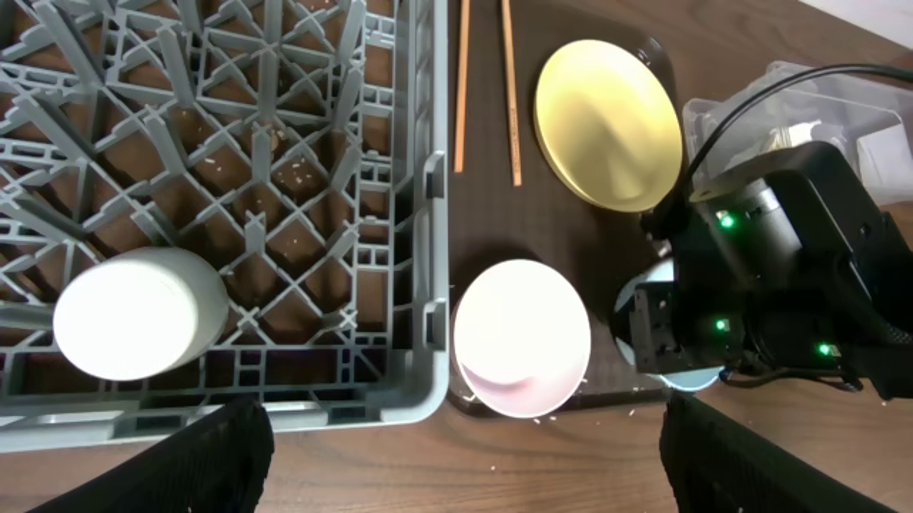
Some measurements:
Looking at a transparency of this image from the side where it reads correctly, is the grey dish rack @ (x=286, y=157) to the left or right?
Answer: Left.
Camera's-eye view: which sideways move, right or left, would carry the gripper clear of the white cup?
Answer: Right.
